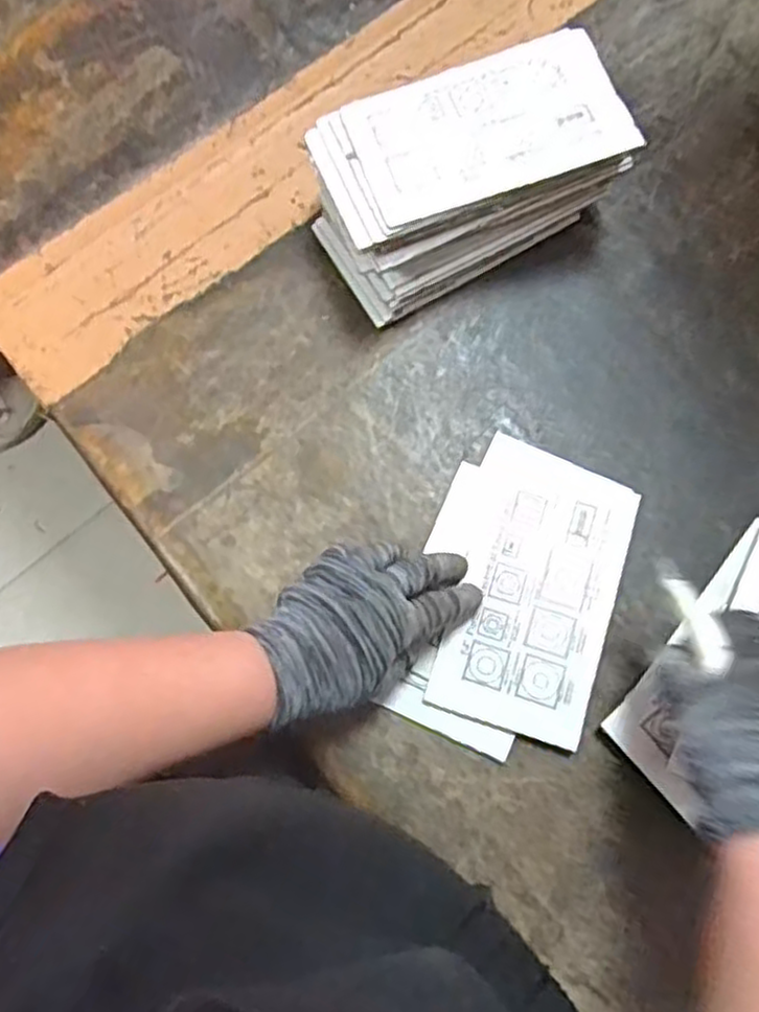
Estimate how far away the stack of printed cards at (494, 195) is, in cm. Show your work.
Edges: (318, 242), (613, 83)
Actual span ≈ 22.0 cm
Span in pixels = √((613 − 318)² + (242 − 83)²) = 335 px
Focal length ≈ 770 px
Distance from the camera = focal length × actual span / span in pixels = 770 × 22.0 / 335 = 50.6 cm
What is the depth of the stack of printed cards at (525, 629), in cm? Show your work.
Edges: (556, 456), (477, 753)
Actual span ≈ 19.3 cm
Span in pixels = √((556 − 477)² + (753 − 456)²) = 307 px
Distance from the camera = focal length × actual span / span in pixels = 770 × 19.3 / 307 = 48.4 cm
